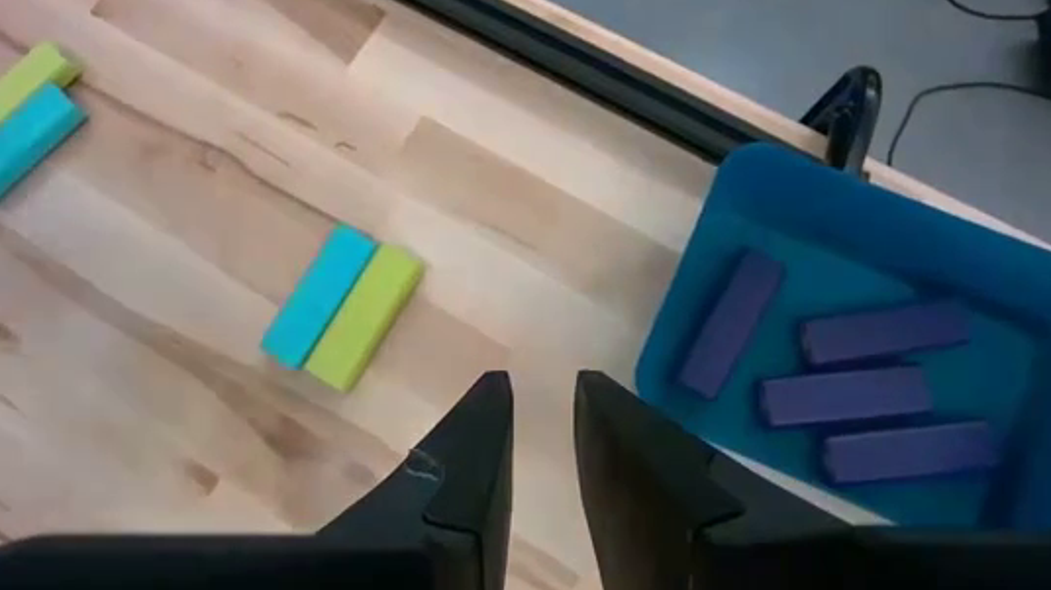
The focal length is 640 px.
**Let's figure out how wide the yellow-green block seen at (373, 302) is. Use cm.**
2.6

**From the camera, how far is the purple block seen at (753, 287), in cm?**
31.0

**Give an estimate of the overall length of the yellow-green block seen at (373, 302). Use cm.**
7.7

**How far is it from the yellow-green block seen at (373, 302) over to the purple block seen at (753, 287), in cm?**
18.8

